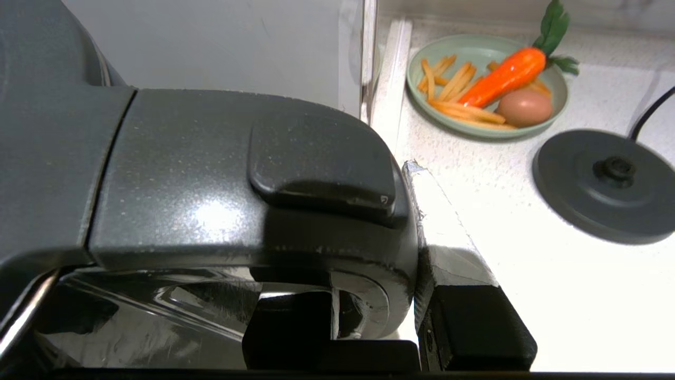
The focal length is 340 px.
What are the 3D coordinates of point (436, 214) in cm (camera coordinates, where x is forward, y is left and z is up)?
(9.3, -2.7, -0.5)

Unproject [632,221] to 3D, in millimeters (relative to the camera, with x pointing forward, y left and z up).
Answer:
(324, -280, -24)

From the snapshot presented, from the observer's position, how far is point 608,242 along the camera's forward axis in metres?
0.326

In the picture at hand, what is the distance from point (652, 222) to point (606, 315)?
112 mm

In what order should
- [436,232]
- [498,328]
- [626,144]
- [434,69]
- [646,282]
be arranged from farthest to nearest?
[434,69]
[626,144]
[646,282]
[436,232]
[498,328]

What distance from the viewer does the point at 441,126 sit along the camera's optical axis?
1.390 feet

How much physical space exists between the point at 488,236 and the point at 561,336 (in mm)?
101

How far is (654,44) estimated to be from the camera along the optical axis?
1.517 feet

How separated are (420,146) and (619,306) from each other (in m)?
0.239

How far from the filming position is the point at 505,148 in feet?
1.310

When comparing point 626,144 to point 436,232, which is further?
point 626,144

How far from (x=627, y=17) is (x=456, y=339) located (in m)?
0.588

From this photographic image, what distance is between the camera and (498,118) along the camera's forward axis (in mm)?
400

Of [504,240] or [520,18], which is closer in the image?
[504,240]

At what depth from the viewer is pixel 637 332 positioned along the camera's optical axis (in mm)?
277

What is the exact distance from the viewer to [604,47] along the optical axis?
472mm

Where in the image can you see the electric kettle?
(211, 174)

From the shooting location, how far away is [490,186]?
369mm
